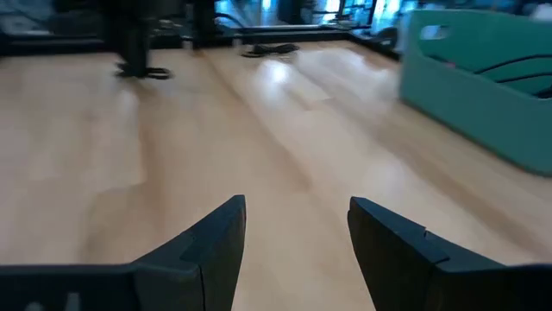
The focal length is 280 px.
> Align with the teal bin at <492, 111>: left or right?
Pretty sure it's right.
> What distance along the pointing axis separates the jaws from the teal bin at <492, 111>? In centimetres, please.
Around 21.4 cm to go.
